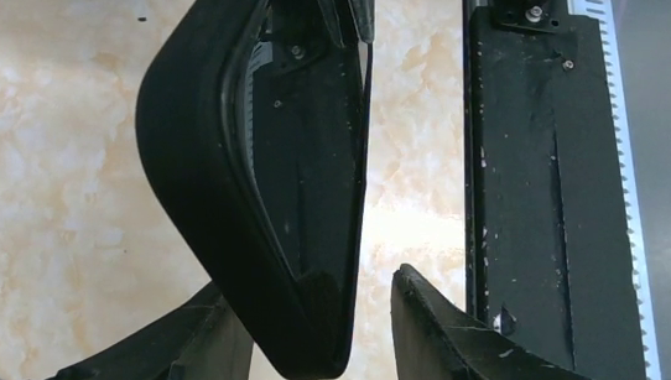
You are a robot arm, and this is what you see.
Question: For this image, determine the depth of pixel <20, 60>. Give it in inches. Round it. Use a full sentence.
Answer: Pixel <20, 60> has a depth from the camera of 15 inches.

Question: pixel <659, 246> or pixel <368, 342> nearer to camera
Use a full sentence.
Answer: In this photo, of pixel <659, 246> and pixel <368, 342>, the one closer to the camera is pixel <368, 342>.

Question: Identify whichever of pixel <84, 234> and pixel <521, 230> lies farther from the camera. Use a full sentence.
Answer: Of pixel <84, 234> and pixel <521, 230>, the one farther from the camera is pixel <521, 230>.

Question: At what distance from the camera does pixel <378, 178> appear? Give it in inches. Round it. Use a full sentence.
Answer: By my estimate, pixel <378, 178> is 16 inches from the camera.

Question: What's the as-the-crow-flies distance from pixel <20, 60> to pixel <378, 178>? Give it in inches. Round it. Use a full sentence.
Answer: Measured point to point, pixel <20, 60> and pixel <378, 178> are 11 inches apart.

Question: What depth does the camera see pixel <323, 323> at? Give it in inches. Round it. Use a full sentence.
Answer: The distance from the camera to pixel <323, 323> is 4 inches.

